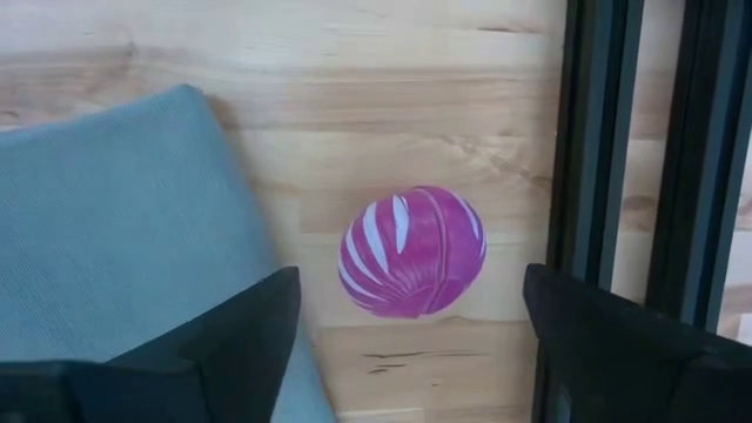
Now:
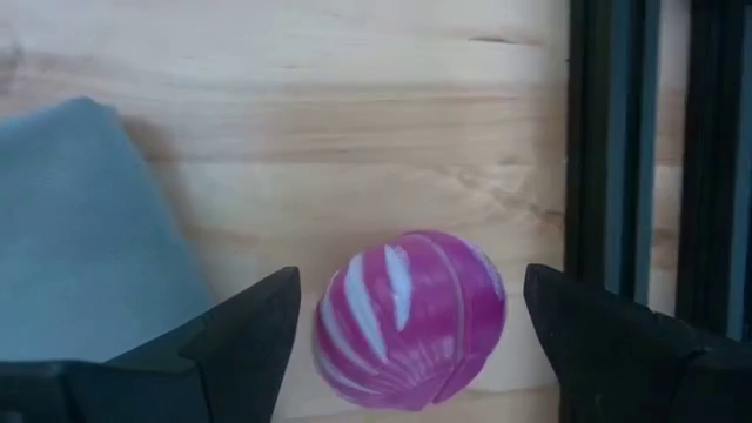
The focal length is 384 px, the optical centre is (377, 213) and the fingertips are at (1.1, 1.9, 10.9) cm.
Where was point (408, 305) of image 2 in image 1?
[406, 236]
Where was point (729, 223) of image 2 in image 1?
[695, 192]
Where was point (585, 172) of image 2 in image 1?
[570, 144]
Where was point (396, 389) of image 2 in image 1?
[396, 297]
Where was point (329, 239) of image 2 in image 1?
[354, 190]
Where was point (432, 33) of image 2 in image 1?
[446, 25]
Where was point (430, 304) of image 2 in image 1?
[422, 237]
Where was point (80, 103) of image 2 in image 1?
[183, 90]
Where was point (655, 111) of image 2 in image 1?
[633, 93]
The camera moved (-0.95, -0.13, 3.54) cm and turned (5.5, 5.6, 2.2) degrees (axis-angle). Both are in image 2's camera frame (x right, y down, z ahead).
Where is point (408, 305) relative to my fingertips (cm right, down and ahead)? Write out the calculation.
Match in image 1: (406, 236)
Lens distortion: small
With the camera's turn undone = (406, 236) rotated by (-5.5, -5.6, -2.2) degrees = (370, 273)
Disparity in x = 370 − 408 = -38 px
Pixels from centre = 370 − 377 = -7 px
Depth = (focal length × move right − pixels from centre × move ahead) / disparity = (384 × (-0.95) − (-7) × 3.54) / (-38) = (-364.8 − (-24.78)) / (-38) = -340.02 / (-38) = 8.9 cm
Right of the camera = (x − centre x) × depth / focal length = (408 − 377) × 8.9 / 384 = 0.7 cm
Down from the camera = (y − centre y) × depth / focal length = (305 − 213) × 8.9 / 384 = 2.1 cm
Offset = (right, down, depth) − fingertips = (0.7, 2.1, 8.9) − (1.1, 1.9, 10.9) = (-0.4, 0.2, -2.0) cm
Between the fingers? yes
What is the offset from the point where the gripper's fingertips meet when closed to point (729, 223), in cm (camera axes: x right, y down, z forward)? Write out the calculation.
Match in image 1: (695, 192)
Lens distortion: small
With the camera's turn undone = (695, 192) rotated by (-5.5, -5.6, -2.2) degrees = (635, 218)
Disparity in x = 635 − 729 = -94 px
Pixels from centre = 635 − 377 = 258 px
Depth = (focal length × move right − pixels from centre × move ahead) / disparity = (384 × (-0.95) − 258 × 3.54) / (-94) = (-364.8 − 913.32) / (-94) = -1278.12 / (-94) = 13.6 cm
Right of the camera = (x − centre x) × depth / focal length = (729 − 377) × 13.6 / 384 = 12.5 cm
Down from the camera = (y − centre y) × depth / focal length = (223 − 213) × 13.6 / 384 = 0.4 cm
Offset = (right, down, depth) − fingertips = (12.5, 0.4, 13.6) − (1.1, 1.9, 10.9) = (11.4, -1.5, 2.7) cm
Between the fingers? no
